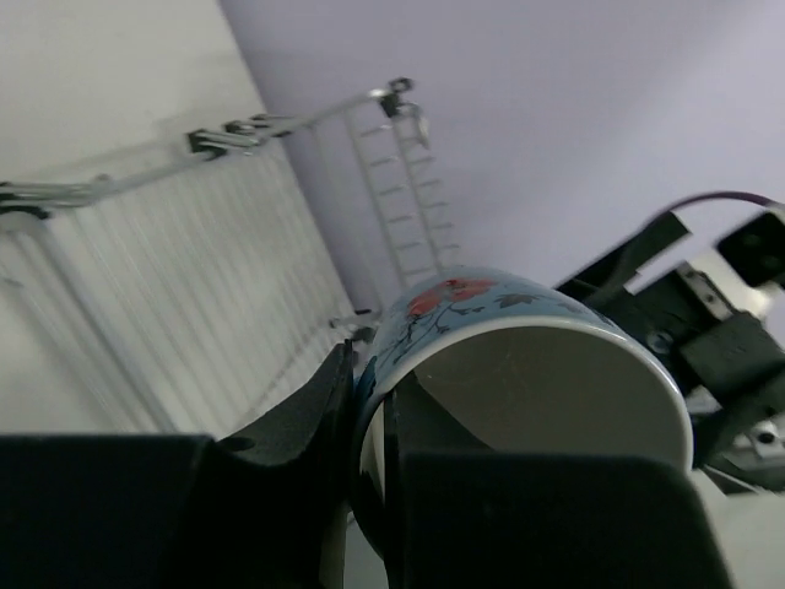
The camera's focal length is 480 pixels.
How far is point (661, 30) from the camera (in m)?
0.588
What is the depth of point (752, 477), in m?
0.709
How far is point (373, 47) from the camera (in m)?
0.670
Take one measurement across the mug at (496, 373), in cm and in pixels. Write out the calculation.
True span ~ 6.5 cm
Opposite edges: (376, 382), (658, 362)
Apparent span = sqrt((658 - 376)**2 + (382 - 362)**2) = 283 px
